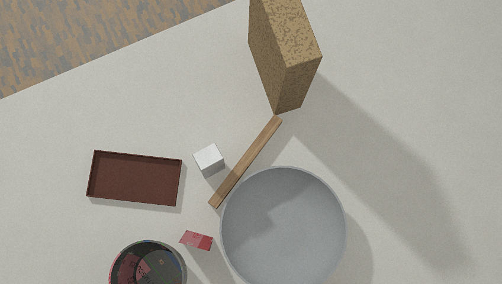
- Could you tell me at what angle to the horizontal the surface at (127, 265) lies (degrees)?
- 83°.
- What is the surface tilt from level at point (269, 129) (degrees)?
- 0°.
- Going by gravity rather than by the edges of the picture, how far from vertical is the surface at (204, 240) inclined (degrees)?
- 22°.
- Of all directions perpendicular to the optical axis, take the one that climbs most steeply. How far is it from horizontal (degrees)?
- 12°.
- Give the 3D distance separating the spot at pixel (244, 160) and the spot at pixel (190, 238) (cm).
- 13.4 cm.
